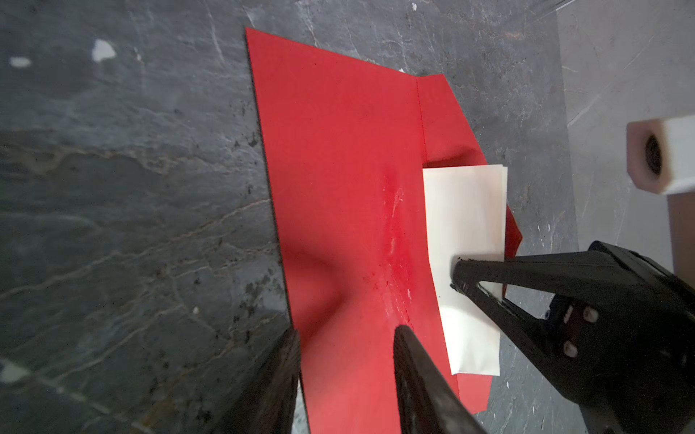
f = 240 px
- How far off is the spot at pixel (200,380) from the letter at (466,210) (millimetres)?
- 150 mm
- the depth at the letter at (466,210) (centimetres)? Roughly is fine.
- 15 cm
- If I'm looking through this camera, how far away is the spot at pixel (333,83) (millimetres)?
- 117 mm
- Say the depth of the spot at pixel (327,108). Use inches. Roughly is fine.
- 5 in
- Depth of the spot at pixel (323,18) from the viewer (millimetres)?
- 117 mm
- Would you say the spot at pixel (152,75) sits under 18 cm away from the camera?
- yes
